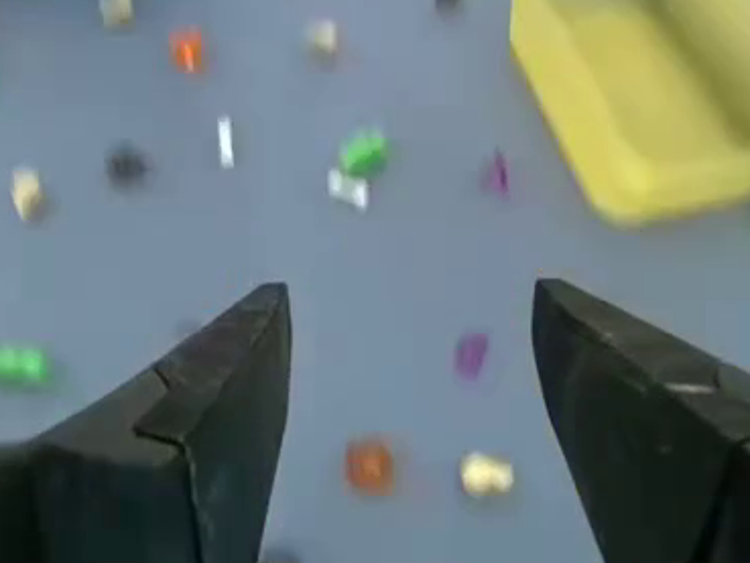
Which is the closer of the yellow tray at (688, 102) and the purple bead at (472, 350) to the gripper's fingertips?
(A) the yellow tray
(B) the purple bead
(B) the purple bead
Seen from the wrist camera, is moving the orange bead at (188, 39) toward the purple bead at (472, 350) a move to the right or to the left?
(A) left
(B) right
(B) right
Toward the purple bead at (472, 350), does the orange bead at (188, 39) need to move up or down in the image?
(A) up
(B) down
(B) down
